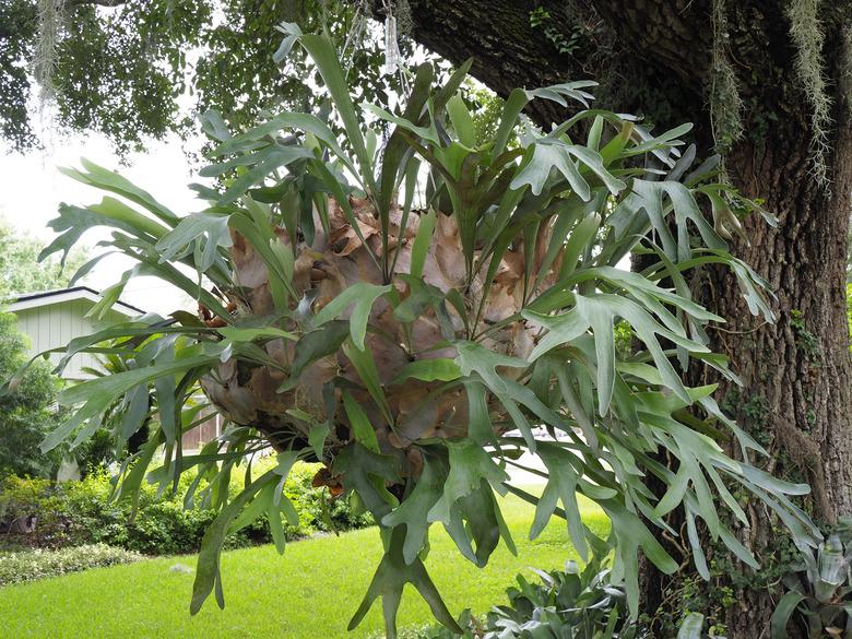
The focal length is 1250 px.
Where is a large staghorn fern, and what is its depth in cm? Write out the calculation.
Location: (433, 326)
Edges: (50, 249), (722, 364)
Apparent size = sqrt((722 - 50)^2 + (364 - 249)^2) = 682 px
True size: about 131.5 cm
Distance = focal length * true size / apparent size = 1250 * 131.5 / 682 = 241.0 cm
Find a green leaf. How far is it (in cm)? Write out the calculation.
Location: (340, 98)
Edges: (314, 34), (377, 191)
Apparent size = sqrt((377 - 314)^2 + (191 - 34)^2) = 169 px
True size: about 32.6 cm
Distance = focal length * true size / apparent size = 1250 * 32.6 / 169 = 241.1 cm
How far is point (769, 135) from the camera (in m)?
3.069
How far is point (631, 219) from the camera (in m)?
2.509
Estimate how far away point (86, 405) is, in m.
2.362
